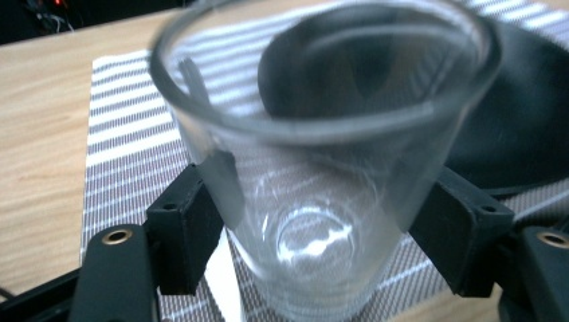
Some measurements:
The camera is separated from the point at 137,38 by 0.312 m.
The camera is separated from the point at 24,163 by 0.194 m.
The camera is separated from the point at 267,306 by 0.125 m.
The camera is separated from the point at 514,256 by 0.061 m.
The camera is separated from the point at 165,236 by 0.069 m.
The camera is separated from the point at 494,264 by 0.067 m.
